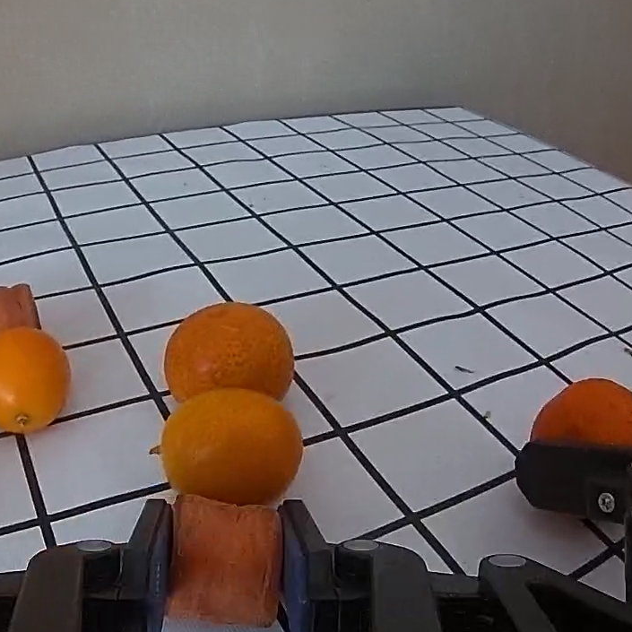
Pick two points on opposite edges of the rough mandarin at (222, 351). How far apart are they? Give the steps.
Physical span ≈ 3.9 cm
Edge pixels: (164, 352), (292, 350)
Span in pixels = √((292 − 164)² + (352 − 350)²) = 128 px
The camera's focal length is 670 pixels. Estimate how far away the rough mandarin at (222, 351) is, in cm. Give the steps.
Depth = focal length × physical span / span in pixels = 670 × 3.9 / 128 = 20.4 cm
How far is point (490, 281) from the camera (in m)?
0.293
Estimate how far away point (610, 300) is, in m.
0.282
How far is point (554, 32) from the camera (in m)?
0.590
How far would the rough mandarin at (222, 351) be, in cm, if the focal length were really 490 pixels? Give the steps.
Depth = focal length × physical span / span in pixels = 490 × 3.9 / 128 = 14.9 cm
